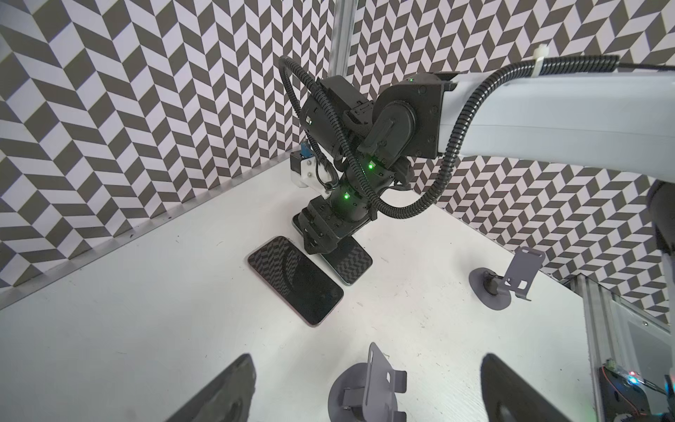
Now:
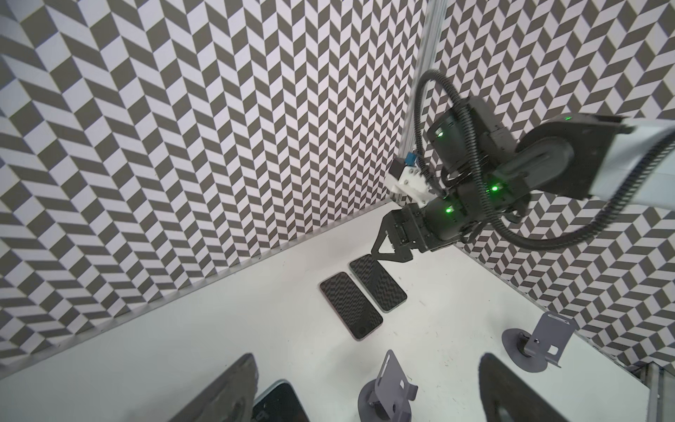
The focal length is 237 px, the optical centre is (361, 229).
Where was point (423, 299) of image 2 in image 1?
[385, 255]
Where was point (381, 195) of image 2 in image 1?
hidden
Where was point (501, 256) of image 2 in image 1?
[454, 193]
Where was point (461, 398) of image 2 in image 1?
[443, 359]
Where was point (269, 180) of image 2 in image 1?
[114, 97]
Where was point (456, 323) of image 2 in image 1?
[423, 275]
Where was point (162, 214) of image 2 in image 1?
out of view
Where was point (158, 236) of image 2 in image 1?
out of view
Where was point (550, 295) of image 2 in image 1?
[500, 227]
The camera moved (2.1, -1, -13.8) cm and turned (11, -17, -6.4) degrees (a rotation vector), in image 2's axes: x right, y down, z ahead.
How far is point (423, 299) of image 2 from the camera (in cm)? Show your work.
Match in image 1: (385, 255)
Lens distortion: small
Corrected for the turn = (385, 255) rotated by (-11, 17, 6.4) degrees = (457, 314)
Disparity in x = 457 − 423 = 34 px
Pixels from centre = 457 − 361 = 96 px
Depth = (focal length × move right − pixels from centre × move ahead) ÷ disparity = (237 × 2.1 − 96 × (-13.8)) ÷ 34 = (497.7 − (-1324.8)) ÷ 34 = 1822.5 ÷ 34 = 53.6 cm
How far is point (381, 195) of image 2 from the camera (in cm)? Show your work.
Match in image 1: hidden, so can't triangulate
Depth ≈ 81.2 cm
